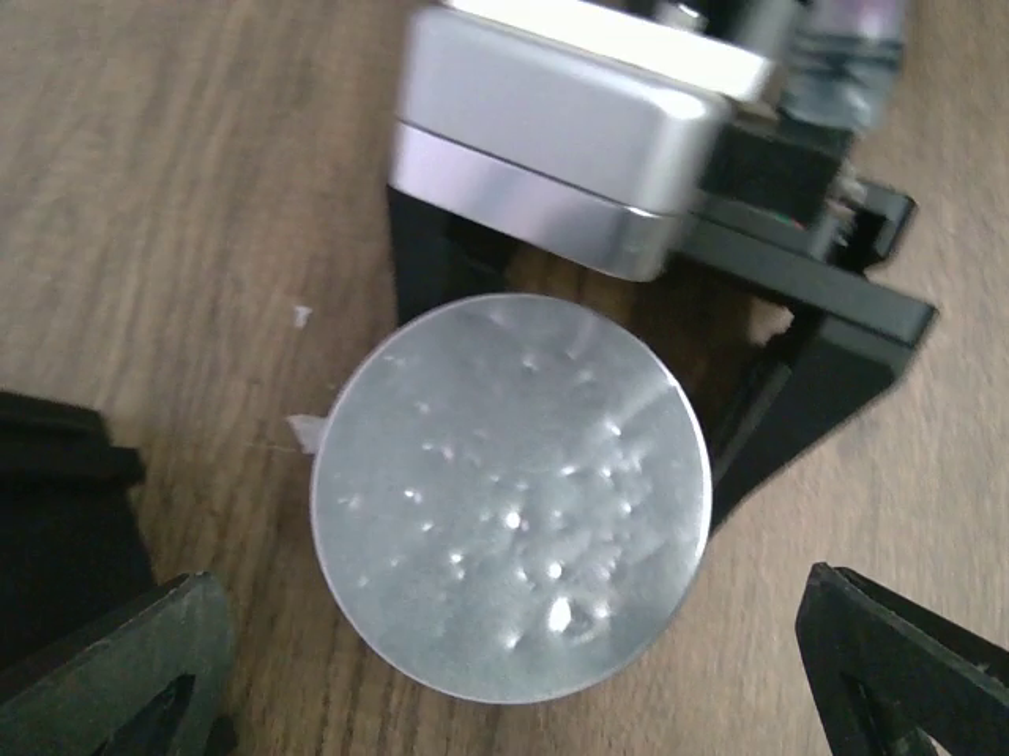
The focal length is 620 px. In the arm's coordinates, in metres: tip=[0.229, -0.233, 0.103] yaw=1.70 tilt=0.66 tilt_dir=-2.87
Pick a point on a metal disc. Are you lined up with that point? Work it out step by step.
Metal disc: pixel (513, 479)
Going straight down, the gripper lands at: (529, 590)
Offset right in the image: about -0.003 m
Offset up in the image: about 0.022 m
Image right, in the arm's axes = (cos(yaw), sin(yaw)) = (cos(1.70), sin(1.70)) = (-0.129, 0.992)
Image up, in the arm's axes = (-sin(yaw), cos(yaw)) = (-0.992, -0.129)
Move = offset right * image right + offset up * image up = -0.003 * (-0.129, 0.992) + 0.022 * (-0.992, -0.129) = (-0.021, -0.006) m
Goal = tip + move = (0.229, -0.233) + (-0.021, -0.006) = (0.208, -0.239) m
Length of the move = sqrt((-0.021)^2 + (-0.006)^2) = 0.022 m
Lined up (within 0.02 m)? 0.022 >= 0.02, so no
